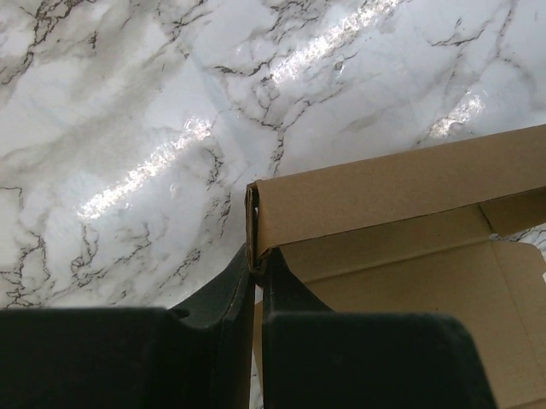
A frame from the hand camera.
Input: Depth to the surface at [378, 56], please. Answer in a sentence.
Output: Measured from the camera, the surface at [378, 56] is 7 inches away.
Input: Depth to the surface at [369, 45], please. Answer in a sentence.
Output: Measured from the camera, the surface at [369, 45] is 7 inches away.
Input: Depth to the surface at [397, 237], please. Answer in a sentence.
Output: Measured from the camera, the surface at [397, 237] is 7 inches away.
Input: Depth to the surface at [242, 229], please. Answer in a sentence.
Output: Measured from the camera, the surface at [242, 229] is 7 inches away.
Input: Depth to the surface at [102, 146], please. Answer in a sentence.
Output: Measured from the camera, the surface at [102, 146] is 7 inches away.
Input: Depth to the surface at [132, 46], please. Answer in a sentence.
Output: Measured from the camera, the surface at [132, 46] is 6 inches away.
